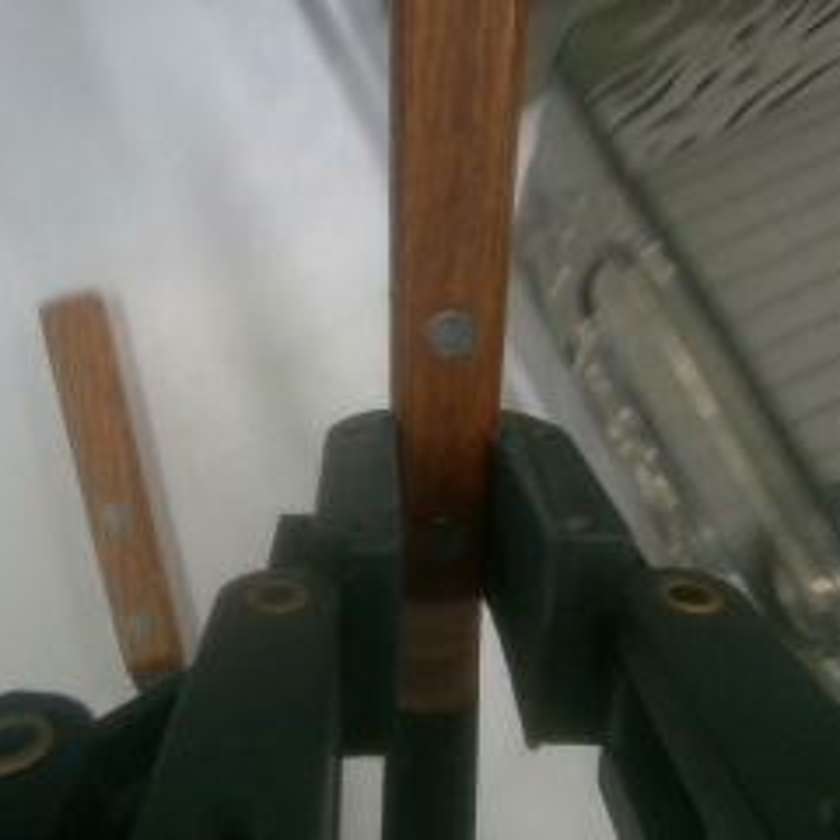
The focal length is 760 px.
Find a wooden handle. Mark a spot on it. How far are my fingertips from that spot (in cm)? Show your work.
Where the fingertips would meet: at (433, 478), depth: about 11.2 cm
Wooden handle: at (71, 316), depth: about 19.7 cm
Forward = object depth - fingertip depth = 19.7 - 11.2 = 8.5 cm
Right of the fingertips: about -8.7 cm
Down from the fingertips: about -3.6 cm
Distance = sqrt(forward^2 + right^2 + down^2) = sqrt(8.5^2 + (-8.7)^2 + (-3.6)^2) = 12.7 cm
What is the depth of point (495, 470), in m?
0.086
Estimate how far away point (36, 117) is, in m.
0.220
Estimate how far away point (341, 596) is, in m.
0.069
